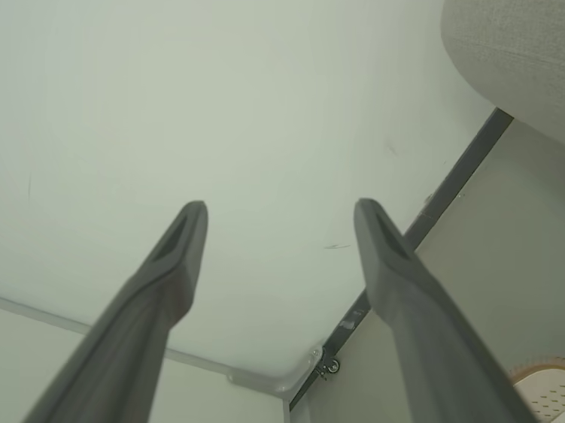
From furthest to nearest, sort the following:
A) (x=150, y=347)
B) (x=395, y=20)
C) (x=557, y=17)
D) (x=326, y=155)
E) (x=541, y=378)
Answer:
(x=326, y=155) → (x=395, y=20) → (x=541, y=378) → (x=557, y=17) → (x=150, y=347)

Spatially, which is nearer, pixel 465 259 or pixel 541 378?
pixel 541 378

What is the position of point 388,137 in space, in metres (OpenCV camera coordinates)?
(0.213, -0.148, 0.769)

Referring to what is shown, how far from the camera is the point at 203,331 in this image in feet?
3.299

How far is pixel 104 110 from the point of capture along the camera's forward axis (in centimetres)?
71.1

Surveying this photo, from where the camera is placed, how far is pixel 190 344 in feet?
3.370

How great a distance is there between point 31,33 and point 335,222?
0.690 meters

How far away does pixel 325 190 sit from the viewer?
816 mm

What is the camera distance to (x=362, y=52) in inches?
27.09

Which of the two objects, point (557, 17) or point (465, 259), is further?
point (465, 259)

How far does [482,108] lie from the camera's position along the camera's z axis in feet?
2.476

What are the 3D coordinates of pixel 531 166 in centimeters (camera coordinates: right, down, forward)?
(44.7, -8.1, 69.1)

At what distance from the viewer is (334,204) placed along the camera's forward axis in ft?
2.737

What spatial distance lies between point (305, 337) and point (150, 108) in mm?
709

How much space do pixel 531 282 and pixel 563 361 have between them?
263 millimetres

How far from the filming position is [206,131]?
0.742 meters

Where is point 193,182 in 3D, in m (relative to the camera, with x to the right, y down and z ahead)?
(-0.189, -0.064, 0.794)

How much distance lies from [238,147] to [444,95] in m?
0.408

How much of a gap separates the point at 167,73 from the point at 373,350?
768 millimetres

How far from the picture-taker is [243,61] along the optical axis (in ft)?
2.241

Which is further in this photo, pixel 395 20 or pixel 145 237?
pixel 145 237

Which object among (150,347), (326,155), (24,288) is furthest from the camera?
(24,288)
